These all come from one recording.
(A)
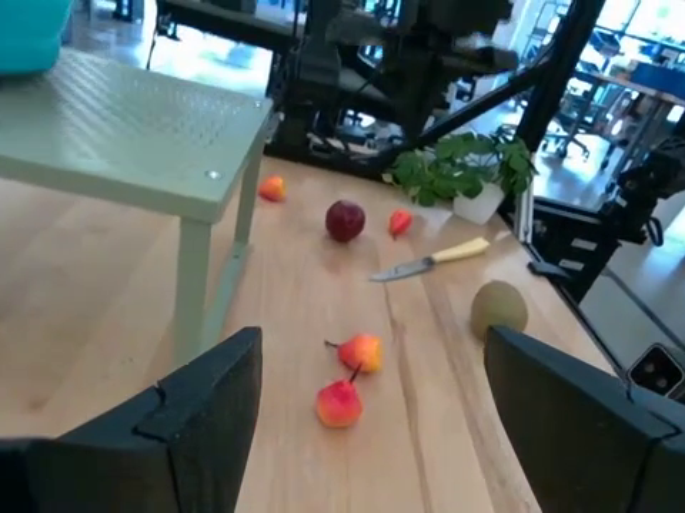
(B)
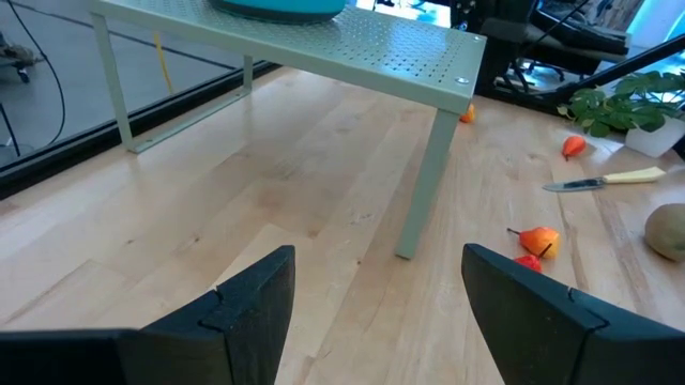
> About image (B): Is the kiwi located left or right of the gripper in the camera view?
Right
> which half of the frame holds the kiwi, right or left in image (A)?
Right
